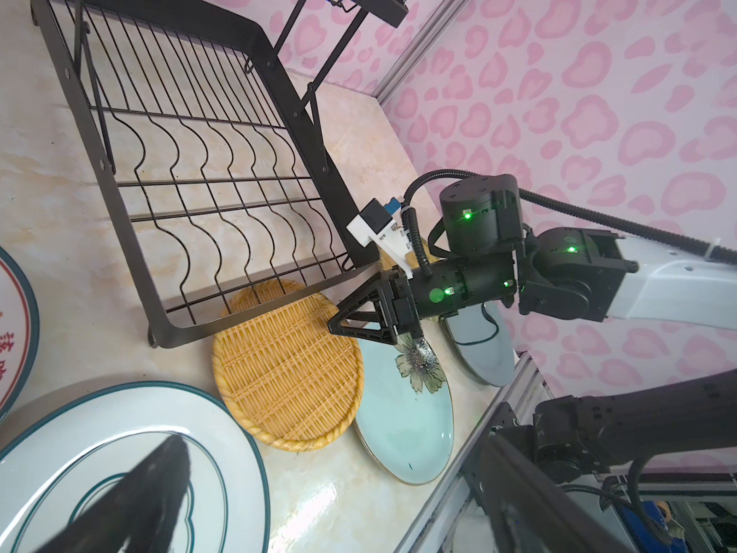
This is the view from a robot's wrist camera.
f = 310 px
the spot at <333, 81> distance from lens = 74.1 cm
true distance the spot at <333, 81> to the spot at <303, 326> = 62.2 cm
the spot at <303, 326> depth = 36.5 cm
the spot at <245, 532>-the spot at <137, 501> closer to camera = The spot at <137, 501>
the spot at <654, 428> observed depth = 37.4 cm
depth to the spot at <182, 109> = 38.1 cm
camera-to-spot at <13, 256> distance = 21.5 cm
